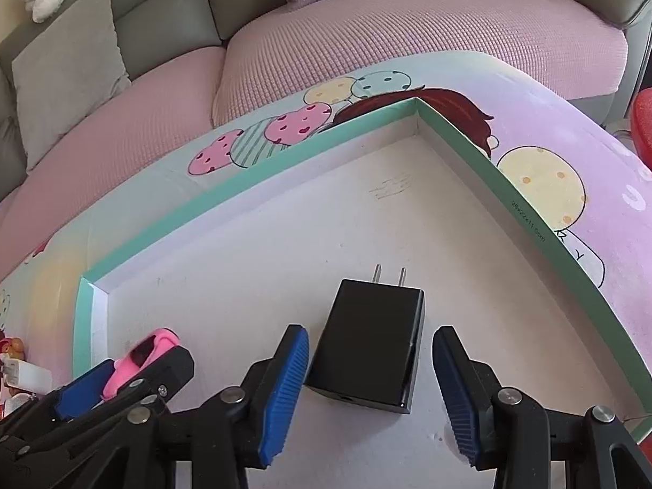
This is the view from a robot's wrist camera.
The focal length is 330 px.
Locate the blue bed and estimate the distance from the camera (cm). This photo doesn't show any blue bed.
At which pixel can you see a black charger, and how far away, in cm? (369,345), 12.4 cm
